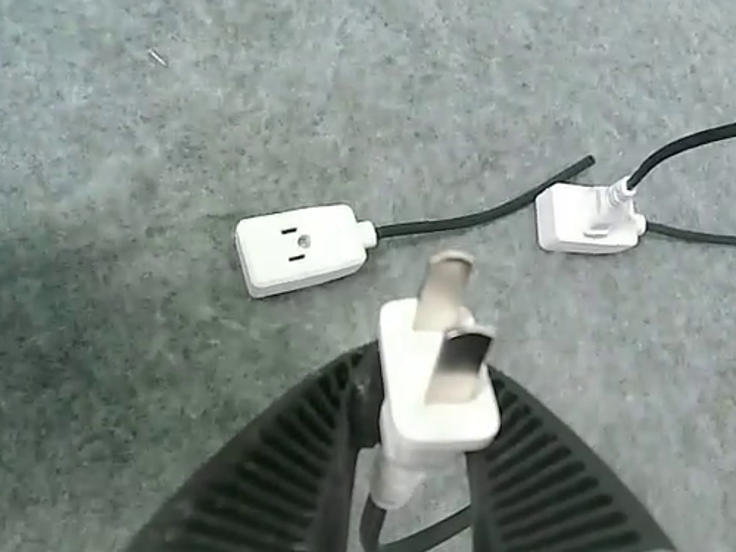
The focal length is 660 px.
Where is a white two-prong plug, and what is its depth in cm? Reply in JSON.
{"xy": [440, 414], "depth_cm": 10.7}
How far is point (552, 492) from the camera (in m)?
0.10
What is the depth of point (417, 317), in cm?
11.1
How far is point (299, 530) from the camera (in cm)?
8.5
